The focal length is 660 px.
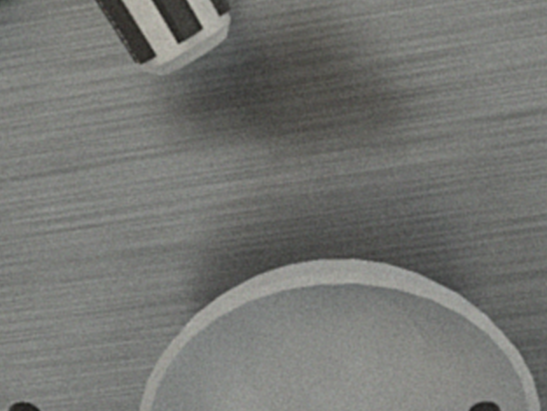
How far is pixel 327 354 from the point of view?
21.7 centimetres

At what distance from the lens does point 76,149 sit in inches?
7.73

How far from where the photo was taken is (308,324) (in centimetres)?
21.3

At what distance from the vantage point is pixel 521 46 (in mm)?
177

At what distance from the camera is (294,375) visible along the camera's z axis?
22.2 cm

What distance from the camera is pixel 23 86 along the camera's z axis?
0.621 ft

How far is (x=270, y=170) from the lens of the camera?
19.6cm
